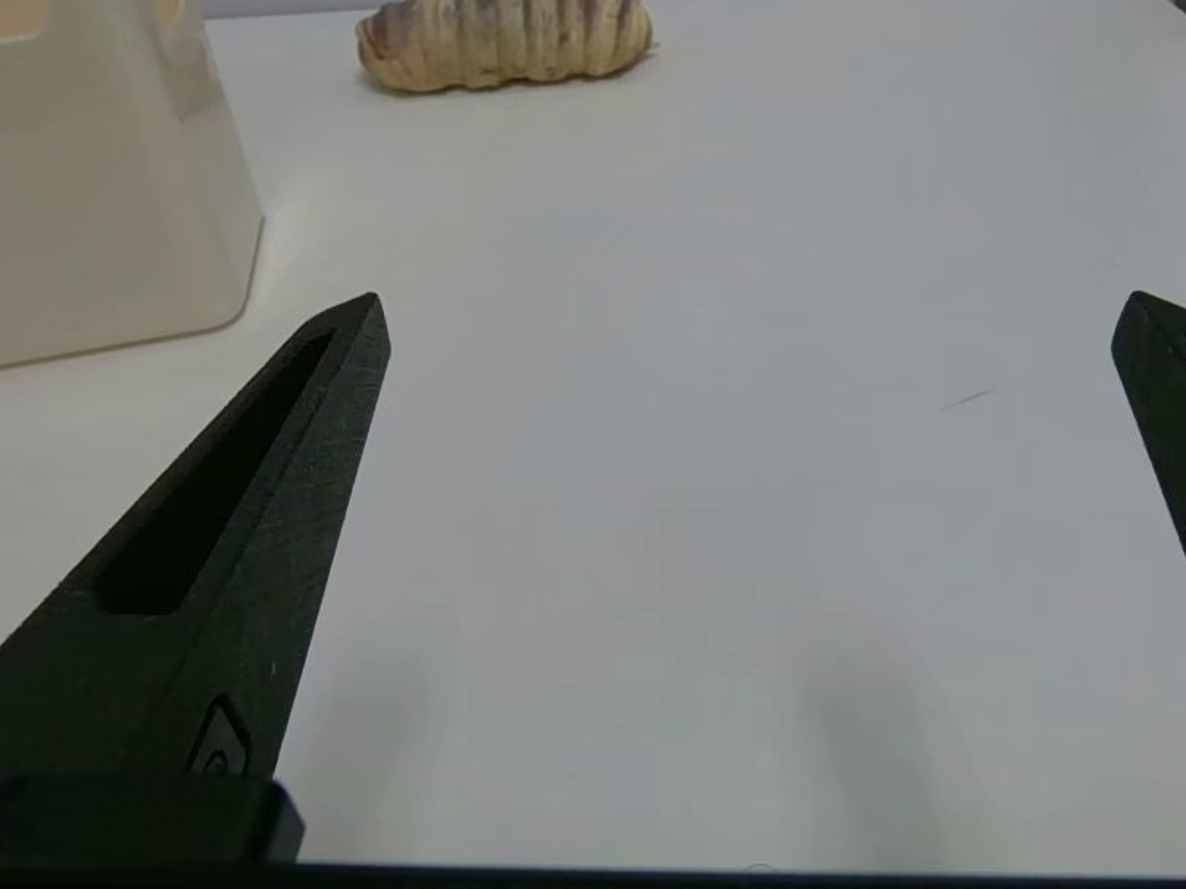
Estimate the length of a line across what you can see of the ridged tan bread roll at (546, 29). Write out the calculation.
Real size ≈ 15.0 cm
Opposite edges: (358, 47), (649, 20)
Size in pixels = √((649 - 358)² + (47 - 20)²) = 292 px
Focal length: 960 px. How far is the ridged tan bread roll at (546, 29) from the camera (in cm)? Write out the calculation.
Distance = focal length · real size / size in pixels = 960 · 15.0 / 292 = 49.3 cm
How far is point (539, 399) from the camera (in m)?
0.302
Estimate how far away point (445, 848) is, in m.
0.192
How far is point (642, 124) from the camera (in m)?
0.460
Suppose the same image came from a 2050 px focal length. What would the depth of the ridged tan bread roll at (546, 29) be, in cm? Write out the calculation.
Distance = focal length · real size / size in pixels = 2050 · 15.0 / 292 = 105.3 cm
